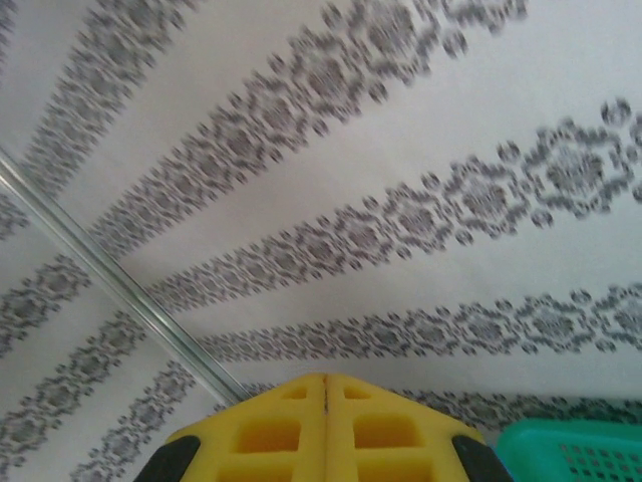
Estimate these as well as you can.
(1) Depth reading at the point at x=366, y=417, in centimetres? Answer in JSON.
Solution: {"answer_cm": 7.1}
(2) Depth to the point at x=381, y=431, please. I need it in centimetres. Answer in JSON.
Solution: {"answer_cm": 7.2}
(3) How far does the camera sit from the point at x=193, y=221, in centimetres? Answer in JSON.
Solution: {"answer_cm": 49.6}
